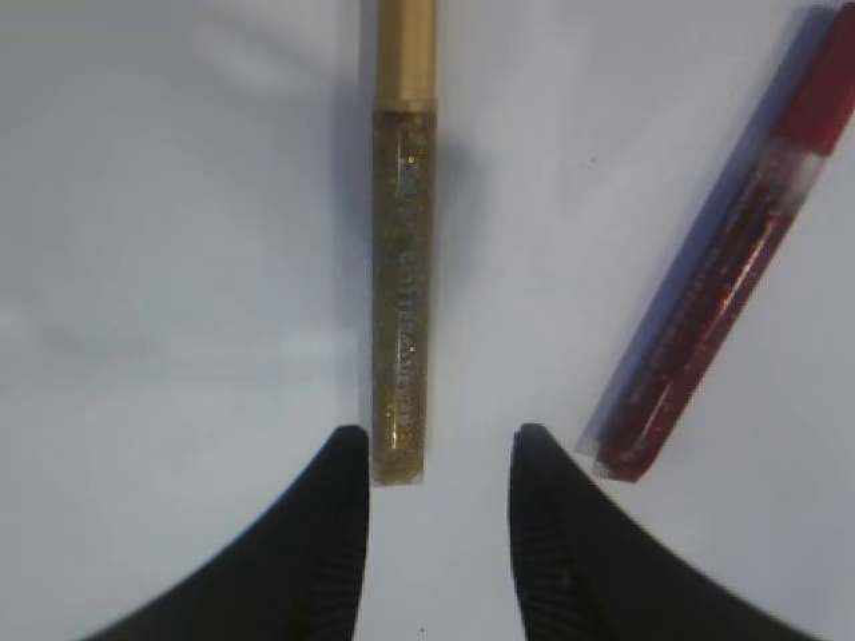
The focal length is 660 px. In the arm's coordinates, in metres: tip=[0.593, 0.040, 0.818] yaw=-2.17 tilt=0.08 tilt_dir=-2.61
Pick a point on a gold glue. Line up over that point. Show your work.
Gold glue: pixel (402, 306)
Going straight down, the gripper lands at: (425, 358)
Gap right in the image ≈ -0.005 m
Gap up in the image ≈ 0.015 m
Image right, in the arm's axes = (cos(yaw), sin(yaw)) = (cos(-2.17), sin(-2.17)) = (-0.564, -0.826)
Image up, in the arm's axes = (-sin(yaw), cos(yaw)) = (0.826, -0.564)
Move = gap right × image right + gap up × image up = -0.005 × (-0.564, -0.826) + 0.015 × (0.826, -0.564) = (0.015, -0.004) m
New position = tip + move = (0.593, 0.040) + (0.015, -0.004) = (0.608, 0.036) m
Length of the move = √(0.015² + (-0.004)²) = 0.016 m
Lined up to begin with (within 0.02 m)? 0.016 < 0.02, so yes
